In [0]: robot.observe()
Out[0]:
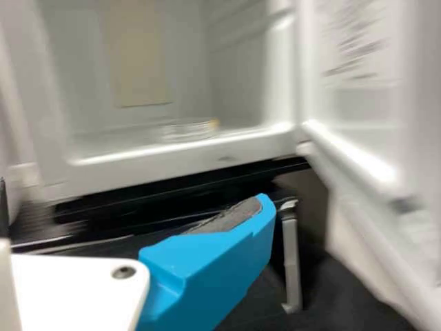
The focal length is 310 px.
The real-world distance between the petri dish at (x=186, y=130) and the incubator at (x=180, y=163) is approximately 4.6 centimetres.
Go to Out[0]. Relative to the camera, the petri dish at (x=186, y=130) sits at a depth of 36.3 centimetres.
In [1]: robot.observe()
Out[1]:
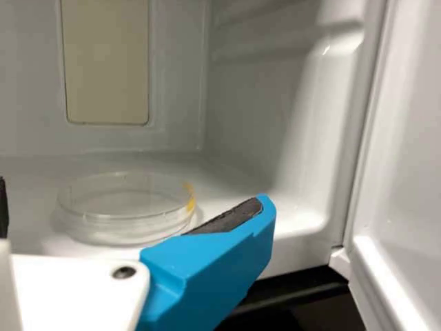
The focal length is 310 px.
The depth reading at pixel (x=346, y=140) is 21.3 centimetres.
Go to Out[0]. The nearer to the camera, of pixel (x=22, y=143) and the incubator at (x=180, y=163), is pixel (x=22, y=143).
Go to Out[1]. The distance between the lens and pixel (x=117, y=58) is 39.4 centimetres.
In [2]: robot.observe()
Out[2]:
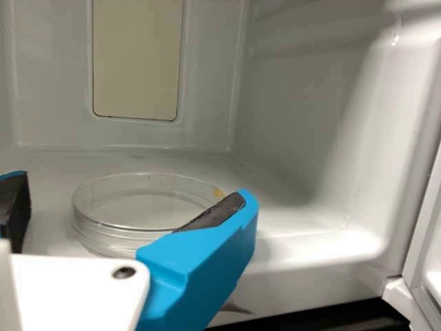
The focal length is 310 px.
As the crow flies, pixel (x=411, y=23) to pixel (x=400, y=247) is 13.0 centimetres.
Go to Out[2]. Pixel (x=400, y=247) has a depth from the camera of 18.7 centimetres.
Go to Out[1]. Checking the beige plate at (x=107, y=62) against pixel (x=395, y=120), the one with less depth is pixel (x=395, y=120).
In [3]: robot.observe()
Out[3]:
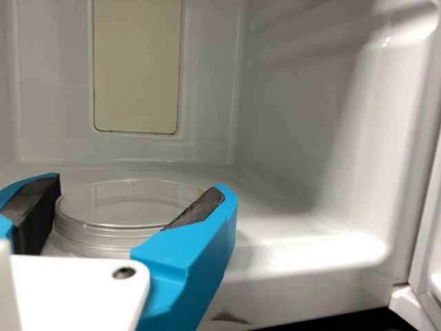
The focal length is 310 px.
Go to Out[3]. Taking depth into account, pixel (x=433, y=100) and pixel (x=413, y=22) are 4.1 centimetres apart.
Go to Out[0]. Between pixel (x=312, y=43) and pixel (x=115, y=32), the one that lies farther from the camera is pixel (x=115, y=32).
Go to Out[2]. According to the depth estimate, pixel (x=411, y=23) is 17.4 centimetres from the camera.
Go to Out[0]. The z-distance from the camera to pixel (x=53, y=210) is 30.9 centimetres.
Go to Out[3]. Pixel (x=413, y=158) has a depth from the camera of 16.0 centimetres.
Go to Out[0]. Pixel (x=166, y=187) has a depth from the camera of 34.3 centimetres.
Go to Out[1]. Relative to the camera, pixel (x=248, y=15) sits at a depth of 33.5 centimetres.
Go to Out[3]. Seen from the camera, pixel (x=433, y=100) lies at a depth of 15.5 centimetres.
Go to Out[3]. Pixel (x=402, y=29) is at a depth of 16.2 centimetres.
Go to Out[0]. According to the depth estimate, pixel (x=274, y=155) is 38.6 centimetres from the camera.
